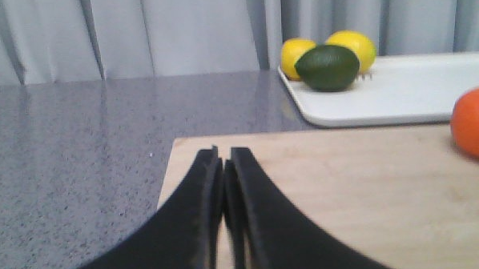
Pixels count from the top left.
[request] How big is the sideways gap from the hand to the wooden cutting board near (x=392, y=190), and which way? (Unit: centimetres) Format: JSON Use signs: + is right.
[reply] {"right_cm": 12.5}
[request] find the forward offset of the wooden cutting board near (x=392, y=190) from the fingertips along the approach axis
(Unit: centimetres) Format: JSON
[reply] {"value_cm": 14.3}
